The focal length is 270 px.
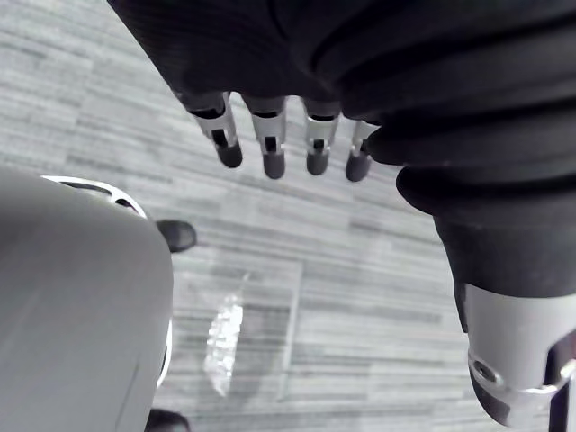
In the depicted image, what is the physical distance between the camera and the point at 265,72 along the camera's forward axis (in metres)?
0.079

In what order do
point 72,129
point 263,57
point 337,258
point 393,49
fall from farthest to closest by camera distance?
point 337,258 > point 72,129 > point 263,57 > point 393,49

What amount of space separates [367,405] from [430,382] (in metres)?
0.212

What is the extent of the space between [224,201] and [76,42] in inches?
16.54

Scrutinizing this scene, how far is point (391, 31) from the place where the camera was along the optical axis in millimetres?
46

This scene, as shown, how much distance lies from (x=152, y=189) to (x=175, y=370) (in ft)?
1.196

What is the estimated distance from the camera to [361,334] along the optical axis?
0.693 meters

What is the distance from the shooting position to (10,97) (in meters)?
0.486

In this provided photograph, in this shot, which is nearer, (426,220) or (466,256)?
(466,256)

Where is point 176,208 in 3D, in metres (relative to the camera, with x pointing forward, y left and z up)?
(0.565, 0.246, 0.034)

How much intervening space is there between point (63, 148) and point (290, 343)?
60.5 centimetres

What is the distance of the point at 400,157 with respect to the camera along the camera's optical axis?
65mm

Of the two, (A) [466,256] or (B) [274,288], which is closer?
(A) [466,256]

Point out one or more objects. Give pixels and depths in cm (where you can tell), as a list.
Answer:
- clear plastic scrap (223, 346)
- grey striped plank floor (387, 271): 73.6 cm

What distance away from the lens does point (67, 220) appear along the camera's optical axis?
0.167 m

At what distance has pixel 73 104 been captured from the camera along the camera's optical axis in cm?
52.2

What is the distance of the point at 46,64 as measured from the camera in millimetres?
512

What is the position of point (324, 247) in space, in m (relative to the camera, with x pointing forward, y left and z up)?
(0.675, -0.073, -0.058)
